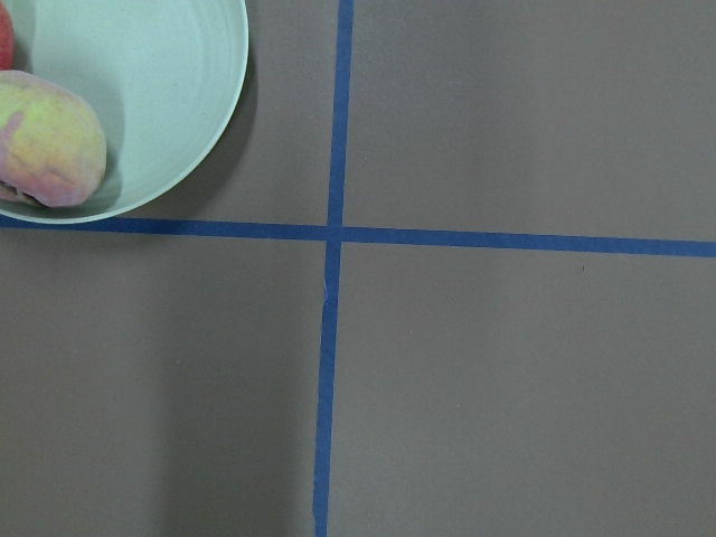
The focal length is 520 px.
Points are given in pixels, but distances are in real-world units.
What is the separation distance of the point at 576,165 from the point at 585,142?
1.7 cm

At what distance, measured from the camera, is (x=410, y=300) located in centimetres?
35.3

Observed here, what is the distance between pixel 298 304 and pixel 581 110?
23.8 cm

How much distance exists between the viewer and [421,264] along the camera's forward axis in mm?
354

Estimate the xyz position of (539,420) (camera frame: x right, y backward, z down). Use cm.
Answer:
(12.4, -35.2, 10.5)

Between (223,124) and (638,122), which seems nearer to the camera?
(223,124)

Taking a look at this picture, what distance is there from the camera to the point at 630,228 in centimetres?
35.5

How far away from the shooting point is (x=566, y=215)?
35.5cm

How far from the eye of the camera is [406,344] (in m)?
0.35

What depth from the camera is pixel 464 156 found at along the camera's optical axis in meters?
0.36

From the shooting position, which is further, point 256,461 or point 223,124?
point 256,461

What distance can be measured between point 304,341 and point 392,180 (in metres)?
0.13

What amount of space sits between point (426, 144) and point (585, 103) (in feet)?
0.38

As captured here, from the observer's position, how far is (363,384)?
13.84 inches

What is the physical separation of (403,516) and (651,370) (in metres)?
0.20

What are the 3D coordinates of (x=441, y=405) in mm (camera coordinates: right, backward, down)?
(57, -352, 95)

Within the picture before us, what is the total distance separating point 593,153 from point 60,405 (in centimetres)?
40.3

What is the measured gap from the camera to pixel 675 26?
36.0 cm

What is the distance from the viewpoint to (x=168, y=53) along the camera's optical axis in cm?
35.2

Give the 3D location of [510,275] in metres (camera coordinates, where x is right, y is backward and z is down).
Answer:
(0.105, -0.354, 0.006)
